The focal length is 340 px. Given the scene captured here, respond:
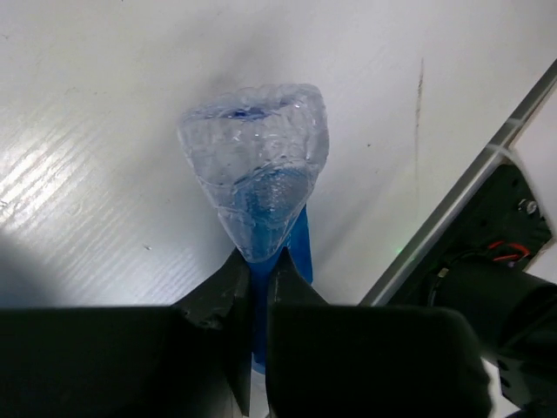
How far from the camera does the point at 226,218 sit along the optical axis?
0.376 feet

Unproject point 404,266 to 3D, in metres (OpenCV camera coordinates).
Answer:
(0.089, 0.039, 0.241)

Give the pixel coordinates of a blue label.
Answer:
(298, 246)

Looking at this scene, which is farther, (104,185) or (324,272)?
(324,272)

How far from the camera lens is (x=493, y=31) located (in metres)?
0.225

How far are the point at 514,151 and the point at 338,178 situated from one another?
0.148 metres

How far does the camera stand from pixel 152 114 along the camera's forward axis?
0.155m

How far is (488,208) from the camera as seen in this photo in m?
0.249

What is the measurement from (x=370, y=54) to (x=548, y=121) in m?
0.170

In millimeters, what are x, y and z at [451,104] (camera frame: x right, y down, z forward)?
(115, -71, 225)

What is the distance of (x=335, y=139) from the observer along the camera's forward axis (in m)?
0.196

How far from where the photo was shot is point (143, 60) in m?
0.149

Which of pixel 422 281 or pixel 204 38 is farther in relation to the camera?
pixel 422 281

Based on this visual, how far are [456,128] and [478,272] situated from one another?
98 mm

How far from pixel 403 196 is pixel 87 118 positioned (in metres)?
0.187

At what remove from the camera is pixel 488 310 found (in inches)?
7.99

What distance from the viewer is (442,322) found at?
3.2cm
